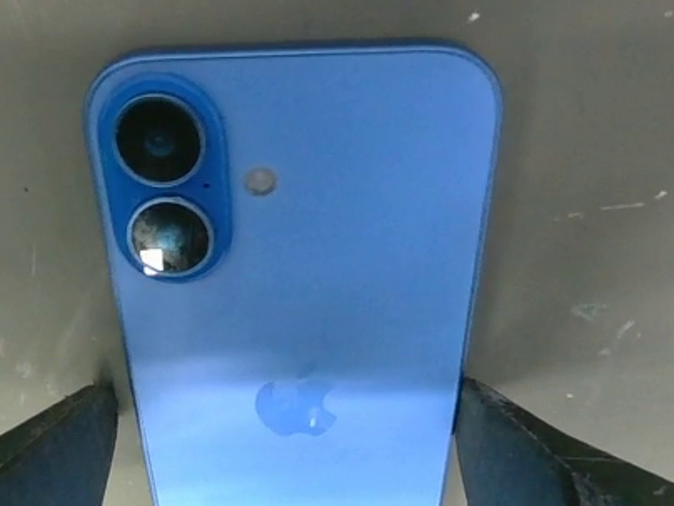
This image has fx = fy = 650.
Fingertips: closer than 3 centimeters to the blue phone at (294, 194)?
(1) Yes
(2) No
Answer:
(2) No
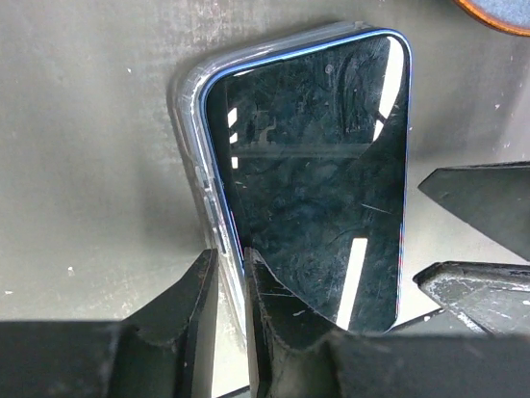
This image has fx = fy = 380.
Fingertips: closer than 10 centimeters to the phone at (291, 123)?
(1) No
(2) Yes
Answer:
(2) Yes
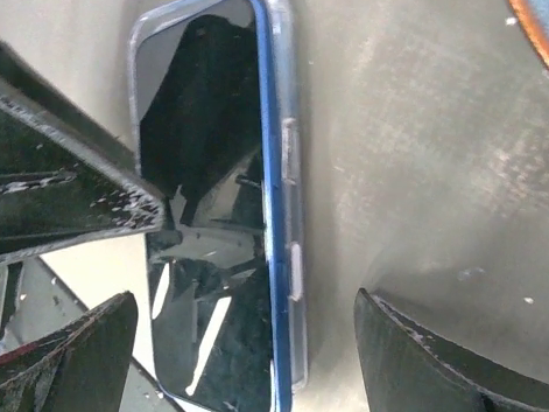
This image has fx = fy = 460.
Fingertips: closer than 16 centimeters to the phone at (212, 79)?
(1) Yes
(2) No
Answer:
(1) Yes
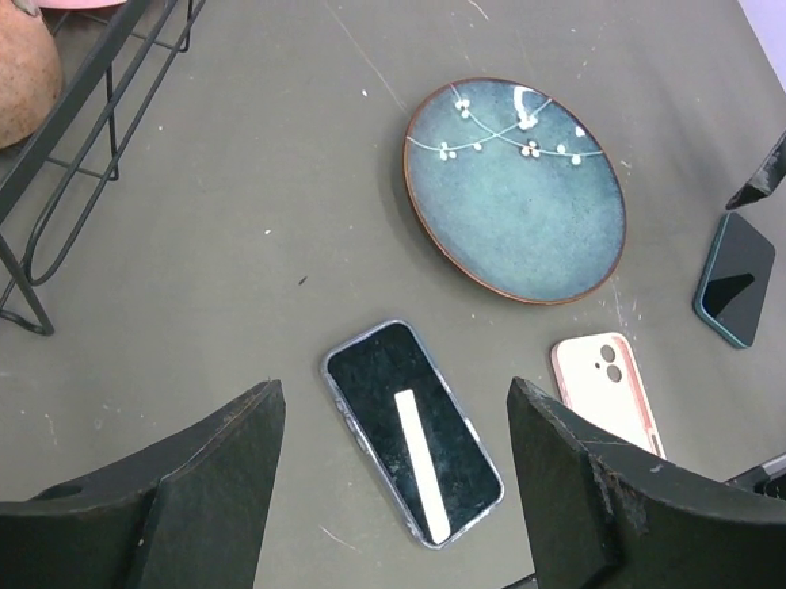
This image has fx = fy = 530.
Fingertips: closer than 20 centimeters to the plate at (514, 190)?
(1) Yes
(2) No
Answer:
(2) No
